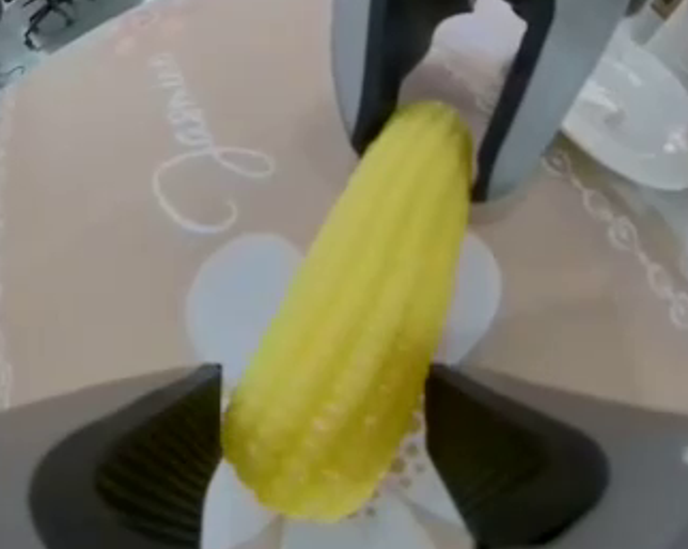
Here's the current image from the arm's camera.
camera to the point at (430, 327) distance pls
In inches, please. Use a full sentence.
The depth of the point at (430, 327) is 4 inches.
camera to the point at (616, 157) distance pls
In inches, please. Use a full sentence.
The depth of the point at (616, 157) is 5 inches.
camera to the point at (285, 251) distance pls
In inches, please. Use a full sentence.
The depth of the point at (285, 251) is 5 inches.
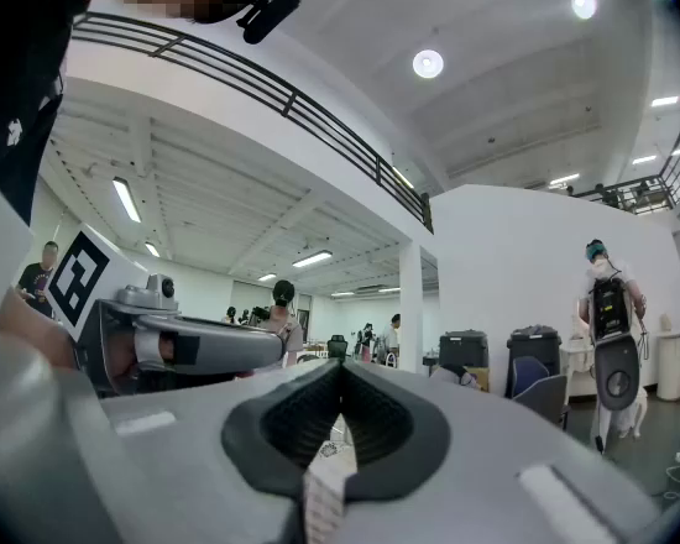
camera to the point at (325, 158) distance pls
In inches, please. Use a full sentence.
The depth of the point at (325, 158) is 65 inches.
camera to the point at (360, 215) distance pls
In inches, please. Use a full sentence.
The depth of the point at (360, 215) is 83 inches.
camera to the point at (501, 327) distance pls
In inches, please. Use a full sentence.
The depth of the point at (501, 327) is 83 inches.
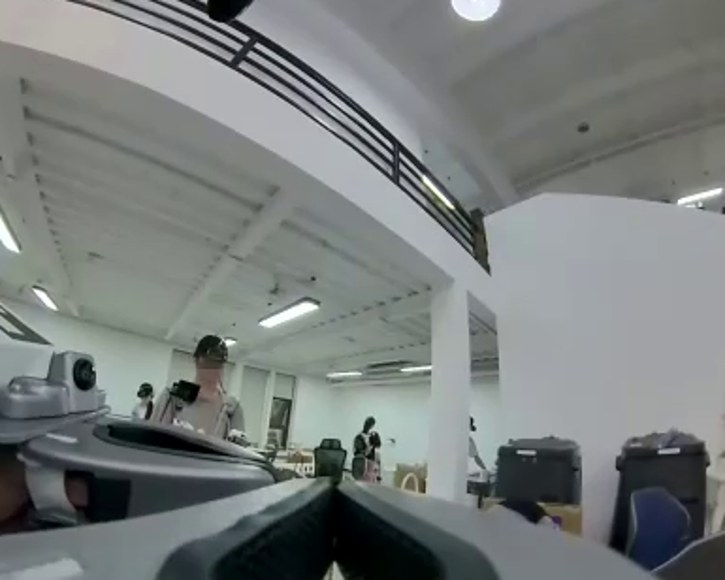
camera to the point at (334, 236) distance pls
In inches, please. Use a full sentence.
The depth of the point at (334, 236) is 92 inches.
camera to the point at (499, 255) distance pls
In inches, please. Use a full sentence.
The depth of the point at (499, 255) is 125 inches.
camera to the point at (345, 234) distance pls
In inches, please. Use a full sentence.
The depth of the point at (345, 234) is 91 inches.
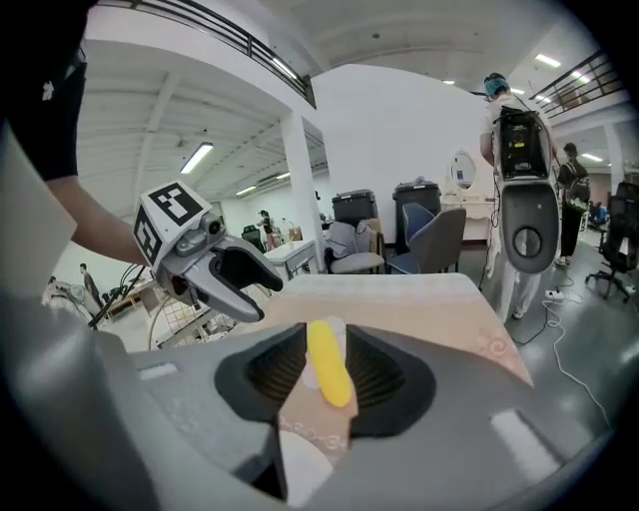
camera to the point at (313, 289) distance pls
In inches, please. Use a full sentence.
The depth of the point at (313, 289) is 19 inches.
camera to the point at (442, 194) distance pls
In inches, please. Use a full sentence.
The depth of the point at (442, 194) is 78 inches.
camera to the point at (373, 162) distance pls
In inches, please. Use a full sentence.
The depth of the point at (373, 162) is 88 inches.
